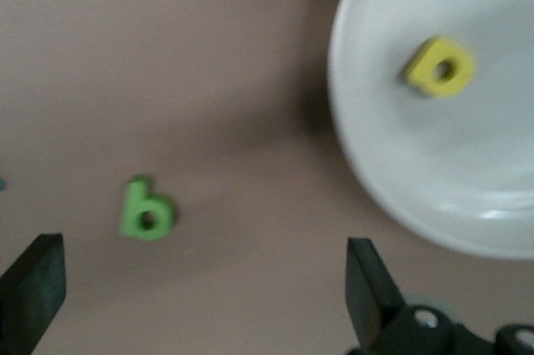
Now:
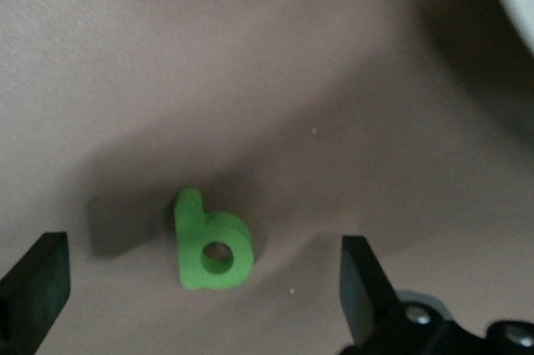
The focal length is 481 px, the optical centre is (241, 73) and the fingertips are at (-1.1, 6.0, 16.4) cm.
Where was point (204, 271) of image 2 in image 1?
[136, 228]
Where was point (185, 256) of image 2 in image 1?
[126, 217]
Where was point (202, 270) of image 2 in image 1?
[135, 226]
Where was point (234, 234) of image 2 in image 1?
[161, 209]
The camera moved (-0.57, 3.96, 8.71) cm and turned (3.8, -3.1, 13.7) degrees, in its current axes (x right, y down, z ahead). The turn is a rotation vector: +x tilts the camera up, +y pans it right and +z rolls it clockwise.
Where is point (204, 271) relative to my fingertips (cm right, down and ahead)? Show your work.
Same point in image 1: (136, 228)
Lens distortion: small
Without the rotation = (136, 228) rotated by (-3.8, 3.1, -13.7) degrees = (204, 280)
Parallax in y = 280 - 271 = 9 px, too small to triangulate
Depth by eye ≈ 15.3 cm
Right of the camera = (x - centre x) · depth / focal length = (204 - 241) · 15.3 / 481 = -1.2 cm
Down from the camera = (y - centre y) · depth / focal length = (271 - 73) · 15.3 / 481 = 6.3 cm
Offset = (right, down, depth) - fingertips = (-1.2, 6.3, 15.3) - (-1.1, 6.0, 16.4) = (-0.1, 0.3, -1.1) cm
Would closing now pinch that exact spot? yes
